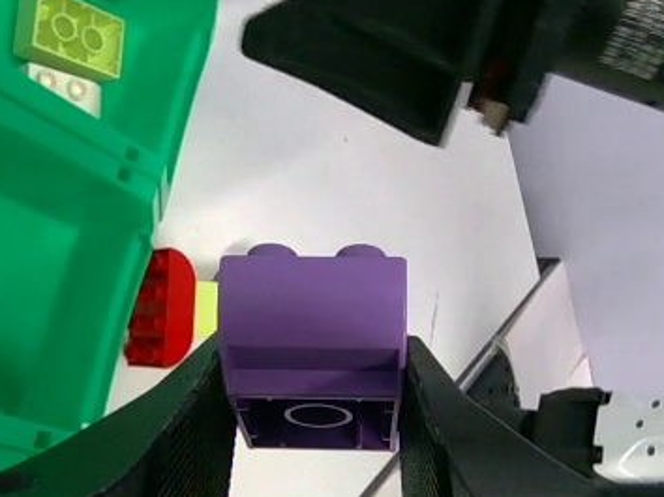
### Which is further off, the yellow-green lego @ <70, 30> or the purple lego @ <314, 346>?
The yellow-green lego

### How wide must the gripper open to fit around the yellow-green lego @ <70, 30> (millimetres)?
52 millimeters

